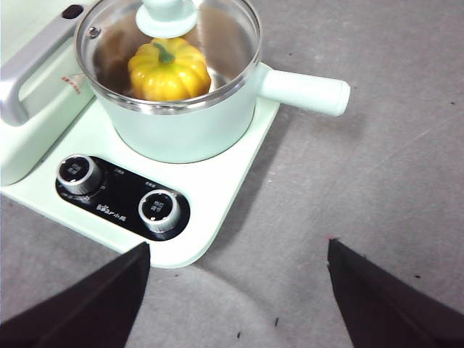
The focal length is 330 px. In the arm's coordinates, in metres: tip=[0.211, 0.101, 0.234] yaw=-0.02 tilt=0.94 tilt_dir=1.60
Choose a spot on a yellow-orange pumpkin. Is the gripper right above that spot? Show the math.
Yellow-orange pumpkin: at (168, 69)
Where the gripper would land: (248, 329)
Error right in the image ≈ -0.073 m
Error up in the image ≈ 0.212 m
Image right, in the arm's axes = (cos(yaw), sin(yaw)) = (cos(-0.02), sin(-0.02)) = (1.000, -0.020)
Image up, in the arm's axes = (-sin(yaw), cos(yaw)) = (0.020, 1.000)
Move = error right · image right + error up · image up = -0.073 · (1.000, -0.020) + 0.212 · (0.020, 1.000) = (-0.069, 0.213) m
Target = tip + move = (0.211, 0.101) + (-0.069, 0.213) = (0.142, 0.314) m
Length of the move = √((-0.069)² + 0.213²) = 0.224 m
Lined up (within 0.02 m)? 0.224 ≥ 0.02, so no
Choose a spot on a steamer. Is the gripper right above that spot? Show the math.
Steamer: at (182, 127)
Where the gripper would land: (248, 329)
Error right in the image ≈ -0.052 m
Error up in the image ≈ 0.135 m
Image right, in the arm's axes = (cos(yaw), sin(yaw)) = (cos(-0.02), sin(-0.02)) = (1.000, -0.020)
Image up, in the arm's axes = (-sin(yaw), cos(yaw)) = (0.020, 1.000)
Move = error right · image right + error up · image up = -0.052 · (1.000, -0.020) + 0.135 · (0.020, 1.000) = (-0.049, 0.136) m
Target = tip + move = (0.211, 0.101) + (-0.049, 0.136) = (0.162, 0.237) m
Length of the move = √((-0.049)² + 0.136²) = 0.145 m
Lined up (within 0.02 m)? 0.145 ≥ 0.02, so no
